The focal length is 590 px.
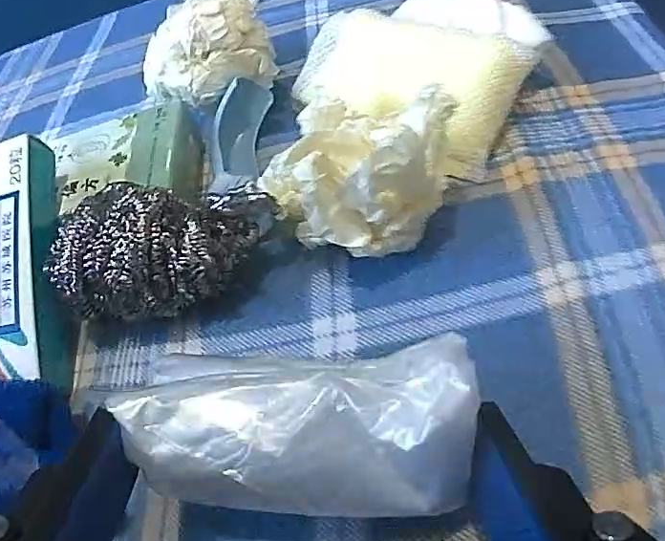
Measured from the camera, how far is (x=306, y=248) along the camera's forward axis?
186 mm

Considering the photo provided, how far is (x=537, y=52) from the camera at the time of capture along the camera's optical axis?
0.668 feet

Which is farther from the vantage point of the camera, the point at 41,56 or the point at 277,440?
the point at 41,56

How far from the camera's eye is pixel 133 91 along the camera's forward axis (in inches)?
11.63

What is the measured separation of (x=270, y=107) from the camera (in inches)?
9.81

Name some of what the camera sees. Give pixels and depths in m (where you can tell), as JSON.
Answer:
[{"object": "steel scourer", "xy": [144, 253], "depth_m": 0.159}, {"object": "clear plastic bag", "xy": [308, 435]}]

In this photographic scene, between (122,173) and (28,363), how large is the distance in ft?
0.252

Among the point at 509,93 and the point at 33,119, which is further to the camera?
the point at 33,119

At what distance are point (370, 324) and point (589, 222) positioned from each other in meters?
0.077

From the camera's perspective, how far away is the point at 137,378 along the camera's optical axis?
0.566ft

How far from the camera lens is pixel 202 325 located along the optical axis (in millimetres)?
181

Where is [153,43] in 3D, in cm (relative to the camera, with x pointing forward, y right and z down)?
(23.3, -7.7, -9.9)

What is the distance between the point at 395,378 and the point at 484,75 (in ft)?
0.432

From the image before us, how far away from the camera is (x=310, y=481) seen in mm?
100

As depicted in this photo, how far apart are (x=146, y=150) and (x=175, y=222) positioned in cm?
5.5

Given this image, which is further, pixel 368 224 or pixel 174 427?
pixel 368 224

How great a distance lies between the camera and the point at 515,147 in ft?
0.656

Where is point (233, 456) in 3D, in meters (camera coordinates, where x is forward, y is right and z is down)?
(0.101, -0.018, 0.034)
